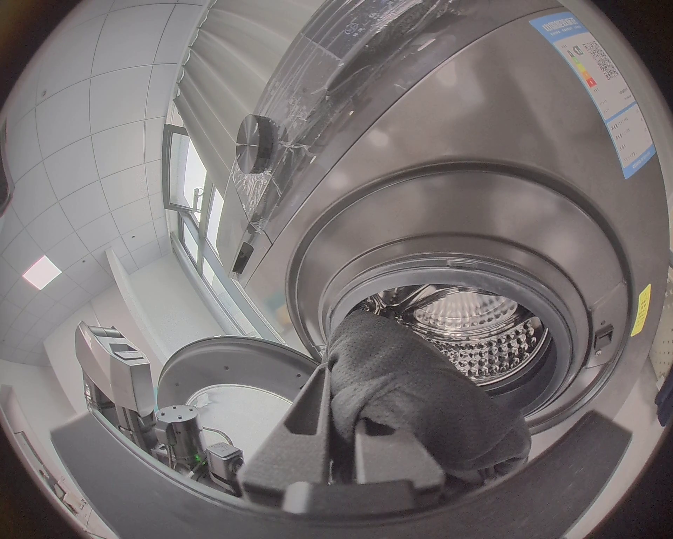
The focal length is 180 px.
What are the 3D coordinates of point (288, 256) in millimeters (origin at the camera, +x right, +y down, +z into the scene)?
(-60, -16, 219)

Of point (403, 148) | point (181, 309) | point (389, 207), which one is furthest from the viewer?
point (181, 309)

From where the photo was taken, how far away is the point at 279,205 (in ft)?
0.59

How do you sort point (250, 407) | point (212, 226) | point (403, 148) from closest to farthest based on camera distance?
point (403, 148) < point (250, 407) < point (212, 226)

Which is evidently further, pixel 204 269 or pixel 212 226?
pixel 204 269

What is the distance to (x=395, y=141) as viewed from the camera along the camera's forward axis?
101 millimetres

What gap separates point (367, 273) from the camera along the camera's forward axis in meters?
0.17

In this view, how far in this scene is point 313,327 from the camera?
0.29 m

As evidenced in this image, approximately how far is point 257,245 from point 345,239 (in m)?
0.14

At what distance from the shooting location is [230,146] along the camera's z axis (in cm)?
86.7

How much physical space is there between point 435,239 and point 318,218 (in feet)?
0.34

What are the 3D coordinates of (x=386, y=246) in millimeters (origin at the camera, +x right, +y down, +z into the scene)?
(43, -20, 156)

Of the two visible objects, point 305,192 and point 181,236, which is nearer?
point 305,192

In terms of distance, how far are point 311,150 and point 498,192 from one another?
0.14 m

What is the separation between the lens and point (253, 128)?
0.13 m

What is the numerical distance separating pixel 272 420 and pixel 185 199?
10.477ft

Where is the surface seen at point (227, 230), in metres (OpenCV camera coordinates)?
(-0.186, -0.066, 0.278)

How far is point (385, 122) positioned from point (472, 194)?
2.88 inches

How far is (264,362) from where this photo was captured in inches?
11.04

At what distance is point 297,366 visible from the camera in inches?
11.53

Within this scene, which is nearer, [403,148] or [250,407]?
[403,148]

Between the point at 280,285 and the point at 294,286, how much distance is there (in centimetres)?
2.8

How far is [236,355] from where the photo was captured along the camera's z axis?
0.27 meters
